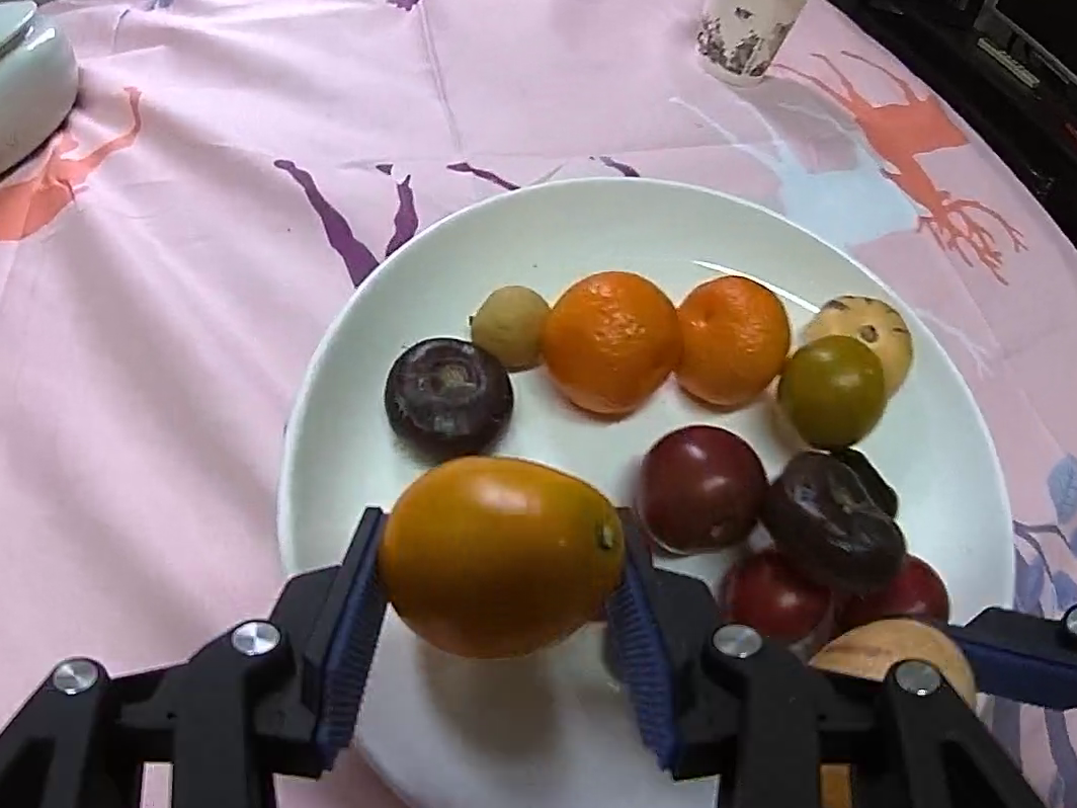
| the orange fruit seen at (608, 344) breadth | 1.7 inches. |
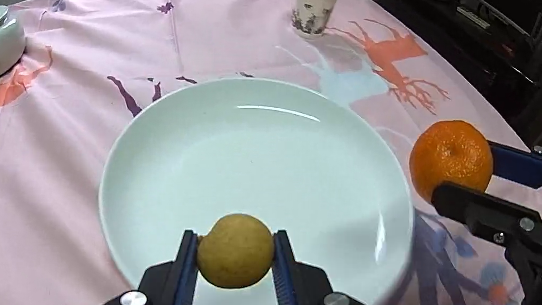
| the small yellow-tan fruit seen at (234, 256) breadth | 1.0 inches. |
